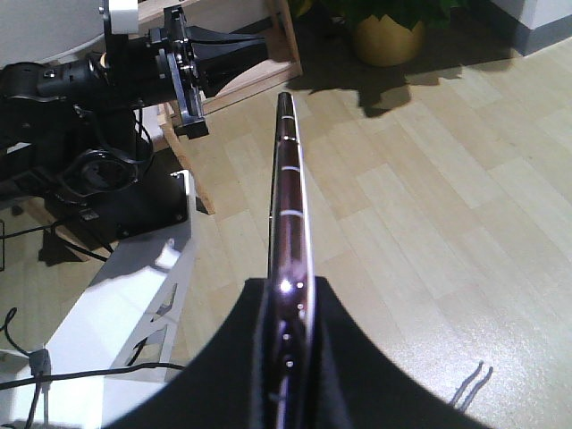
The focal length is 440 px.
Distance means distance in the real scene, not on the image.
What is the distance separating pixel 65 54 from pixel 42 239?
2.344ft

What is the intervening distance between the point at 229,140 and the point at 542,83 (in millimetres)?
1185

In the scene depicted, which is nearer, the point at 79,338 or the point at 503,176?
the point at 79,338

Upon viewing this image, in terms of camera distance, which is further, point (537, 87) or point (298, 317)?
point (537, 87)

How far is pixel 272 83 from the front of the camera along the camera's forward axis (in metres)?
1.899

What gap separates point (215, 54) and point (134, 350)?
0.358m

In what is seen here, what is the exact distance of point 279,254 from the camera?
0.377 ft

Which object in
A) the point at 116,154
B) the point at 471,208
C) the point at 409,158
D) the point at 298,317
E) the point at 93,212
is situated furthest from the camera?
the point at 409,158

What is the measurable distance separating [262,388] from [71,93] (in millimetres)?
399

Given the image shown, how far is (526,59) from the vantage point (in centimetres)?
170.9

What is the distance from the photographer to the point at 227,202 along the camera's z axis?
1601 mm

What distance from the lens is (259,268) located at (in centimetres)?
141.8

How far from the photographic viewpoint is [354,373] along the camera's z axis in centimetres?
7.2

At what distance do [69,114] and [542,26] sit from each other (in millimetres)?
1752

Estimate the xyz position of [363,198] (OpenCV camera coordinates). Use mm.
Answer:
(248, -5, 1485)

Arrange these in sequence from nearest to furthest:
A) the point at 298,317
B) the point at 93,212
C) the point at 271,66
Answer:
1. the point at 298,317
2. the point at 93,212
3. the point at 271,66

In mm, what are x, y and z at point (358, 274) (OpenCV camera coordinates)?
(208, 223, 1328)

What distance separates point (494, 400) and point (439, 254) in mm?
407

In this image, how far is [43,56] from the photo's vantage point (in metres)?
1.303

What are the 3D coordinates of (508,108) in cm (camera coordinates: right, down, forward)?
(77.6, -32.7, 159.1)

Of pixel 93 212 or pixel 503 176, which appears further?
pixel 503 176

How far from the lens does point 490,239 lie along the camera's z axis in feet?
4.346

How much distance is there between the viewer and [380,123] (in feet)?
5.458
